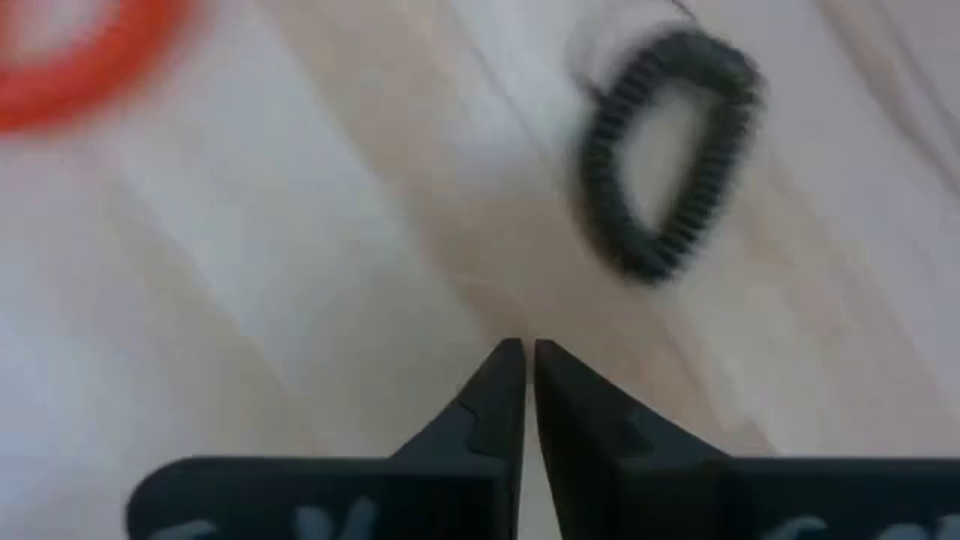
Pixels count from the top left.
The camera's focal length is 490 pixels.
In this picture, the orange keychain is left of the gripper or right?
left
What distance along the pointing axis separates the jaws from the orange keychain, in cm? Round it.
1
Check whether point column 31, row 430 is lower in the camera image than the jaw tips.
yes
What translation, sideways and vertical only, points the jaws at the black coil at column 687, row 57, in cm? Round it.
right by 4 / up by 6
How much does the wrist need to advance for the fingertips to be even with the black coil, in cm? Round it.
2
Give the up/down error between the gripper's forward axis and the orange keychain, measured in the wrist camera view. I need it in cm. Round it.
up by 6
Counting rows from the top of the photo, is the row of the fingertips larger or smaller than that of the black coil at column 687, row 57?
larger
